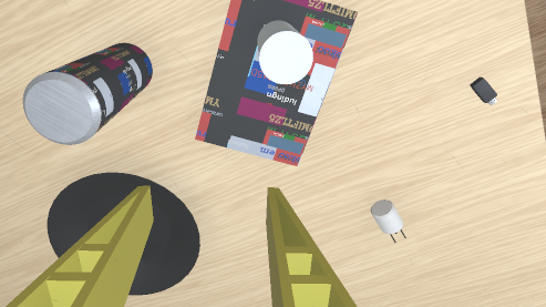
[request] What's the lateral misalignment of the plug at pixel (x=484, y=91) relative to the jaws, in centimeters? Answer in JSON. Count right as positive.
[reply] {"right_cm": 25.9}
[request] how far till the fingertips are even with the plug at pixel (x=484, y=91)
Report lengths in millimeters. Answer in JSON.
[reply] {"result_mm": 242}
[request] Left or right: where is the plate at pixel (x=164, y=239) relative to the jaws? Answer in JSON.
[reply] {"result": "left"}
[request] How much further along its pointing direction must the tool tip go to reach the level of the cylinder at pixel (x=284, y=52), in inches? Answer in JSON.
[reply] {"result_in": 6.2}
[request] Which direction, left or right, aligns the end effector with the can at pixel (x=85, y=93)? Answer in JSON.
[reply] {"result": "left"}
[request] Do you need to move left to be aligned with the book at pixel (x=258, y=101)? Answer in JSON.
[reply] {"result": false}
